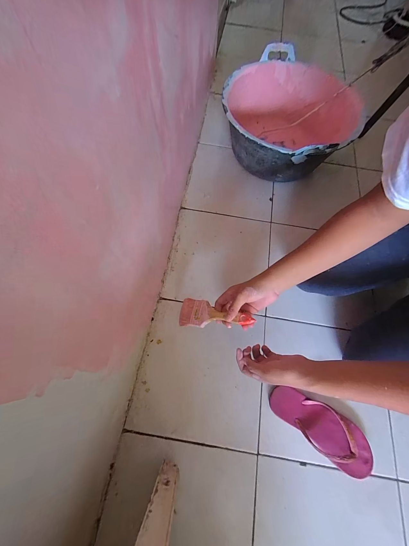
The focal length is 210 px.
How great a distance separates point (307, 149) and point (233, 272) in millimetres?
370

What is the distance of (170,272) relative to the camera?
0.608 metres

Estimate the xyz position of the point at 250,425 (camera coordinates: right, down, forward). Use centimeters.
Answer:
(10.4, 34.7, 48.8)

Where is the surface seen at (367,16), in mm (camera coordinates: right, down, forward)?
(1041, -1635, 1369)

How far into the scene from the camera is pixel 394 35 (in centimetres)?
128.3

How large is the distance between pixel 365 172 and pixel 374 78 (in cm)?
28.0

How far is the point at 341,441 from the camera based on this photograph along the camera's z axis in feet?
1.507

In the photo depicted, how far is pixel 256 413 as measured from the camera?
496mm

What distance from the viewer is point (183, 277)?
1.979 feet

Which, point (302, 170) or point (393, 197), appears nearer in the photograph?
point (393, 197)

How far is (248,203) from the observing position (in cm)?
72.6

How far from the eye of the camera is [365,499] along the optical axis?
0.460 meters

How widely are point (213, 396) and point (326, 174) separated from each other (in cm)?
86.9

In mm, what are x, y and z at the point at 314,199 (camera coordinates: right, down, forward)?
(455, -303, 887)

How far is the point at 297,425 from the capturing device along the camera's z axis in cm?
47.4

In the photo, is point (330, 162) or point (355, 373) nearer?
point (355, 373)

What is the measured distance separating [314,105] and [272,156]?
1.353 feet

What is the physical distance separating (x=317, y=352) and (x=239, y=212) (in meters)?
0.462

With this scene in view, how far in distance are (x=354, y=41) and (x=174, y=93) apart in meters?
1.632

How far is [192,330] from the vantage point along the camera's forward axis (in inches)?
21.64

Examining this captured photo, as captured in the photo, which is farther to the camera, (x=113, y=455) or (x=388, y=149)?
(x=113, y=455)

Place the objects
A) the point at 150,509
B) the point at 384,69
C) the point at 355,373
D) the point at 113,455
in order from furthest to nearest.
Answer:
the point at 384,69 > the point at 113,455 > the point at 355,373 > the point at 150,509

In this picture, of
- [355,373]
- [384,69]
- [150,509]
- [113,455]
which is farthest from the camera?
[384,69]
